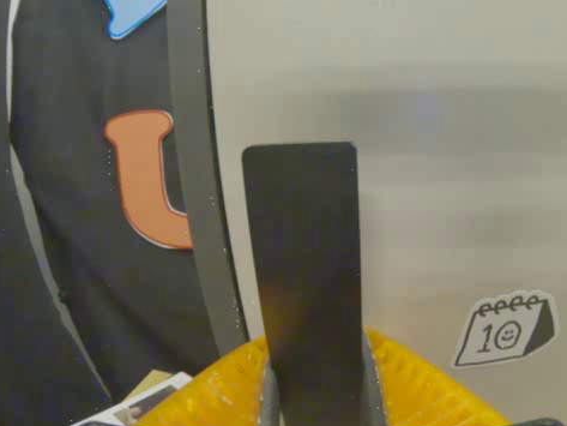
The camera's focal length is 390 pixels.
What depth would a depth sensor at the camera report for the shoe cabinet door at pixel 507,108? In mm, please.
Answer:
approx. 118 mm
What depth would a depth sensor at the camera report for point 16,269? In mm, please.
Answer:
approx. 915 mm
What depth would a depth sensor at the camera report for point 166,171? In mm, please.
Answer:
approx. 779 mm
What depth would a depth sensor at the camera report for point 361,53? In mm, please.
Answer:
approx. 125 mm
What depth would a depth sensor at the camera report for point 391,51? In mm, please.
Answer:
approx. 123 mm
